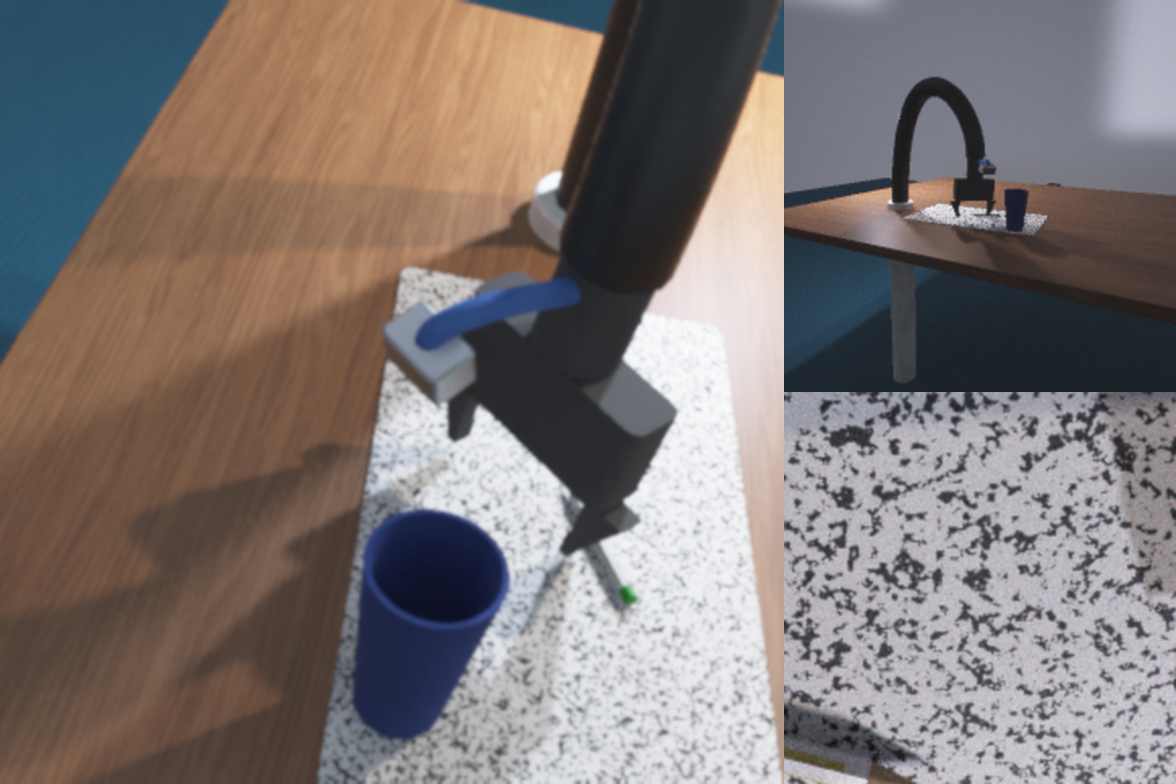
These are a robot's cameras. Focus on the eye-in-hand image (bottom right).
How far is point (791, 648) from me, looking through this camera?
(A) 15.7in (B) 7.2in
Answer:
(B) 7.2in
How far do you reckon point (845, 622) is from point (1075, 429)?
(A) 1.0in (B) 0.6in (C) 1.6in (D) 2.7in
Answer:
(D) 2.7in
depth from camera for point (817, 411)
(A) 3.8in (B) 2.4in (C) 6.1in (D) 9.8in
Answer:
(C) 6.1in
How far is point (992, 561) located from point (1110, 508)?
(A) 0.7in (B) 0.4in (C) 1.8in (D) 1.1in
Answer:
(D) 1.1in
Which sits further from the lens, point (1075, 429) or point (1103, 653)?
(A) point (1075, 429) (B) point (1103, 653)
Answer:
(B) point (1103, 653)
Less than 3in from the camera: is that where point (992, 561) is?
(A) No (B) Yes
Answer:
(A) No
